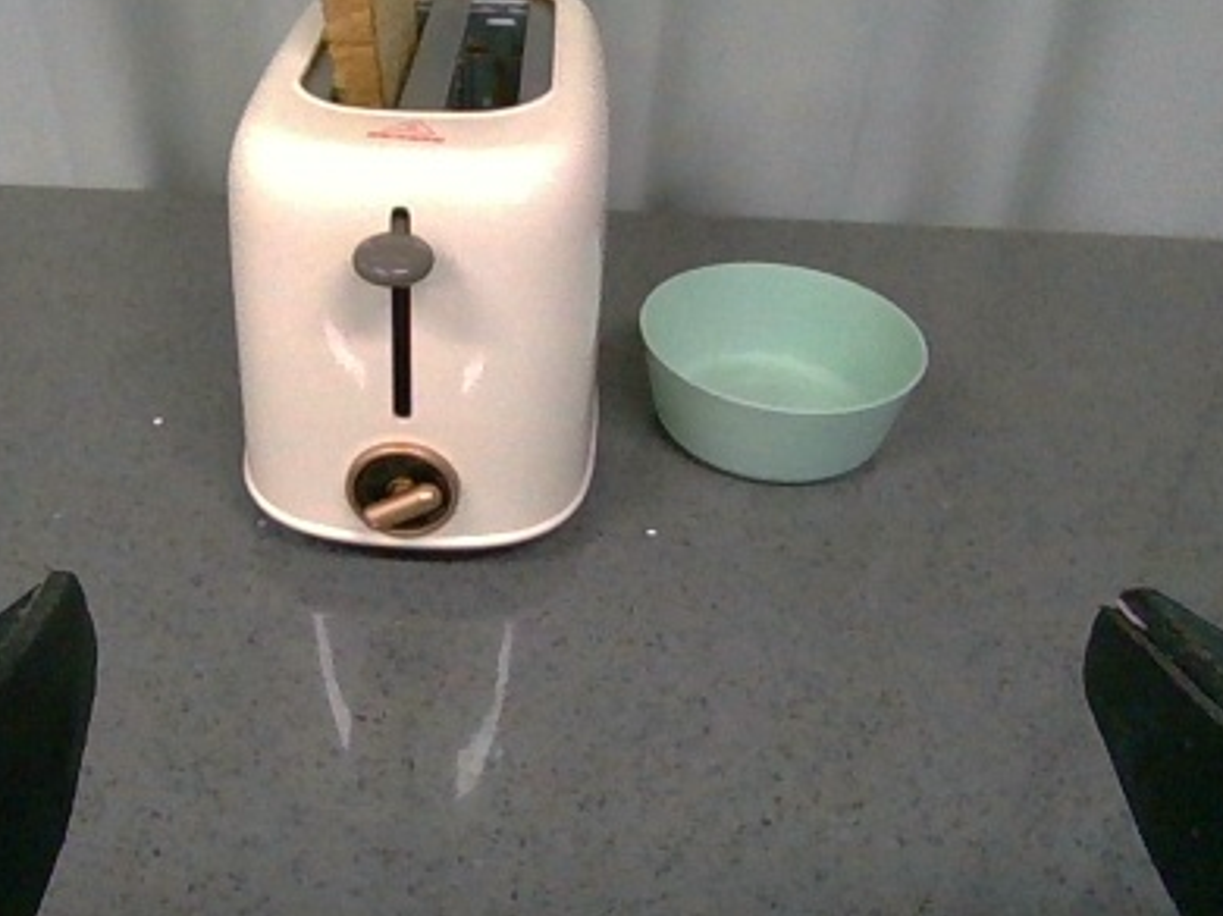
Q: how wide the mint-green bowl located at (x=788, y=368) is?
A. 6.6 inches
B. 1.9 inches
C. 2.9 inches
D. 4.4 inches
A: D. 4.4 inches
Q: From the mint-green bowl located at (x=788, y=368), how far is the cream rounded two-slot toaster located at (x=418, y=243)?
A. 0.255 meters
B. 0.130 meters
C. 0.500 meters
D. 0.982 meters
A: A. 0.255 meters
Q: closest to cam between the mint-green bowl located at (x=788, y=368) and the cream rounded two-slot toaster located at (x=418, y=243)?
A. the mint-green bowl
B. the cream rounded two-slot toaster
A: B. the cream rounded two-slot toaster
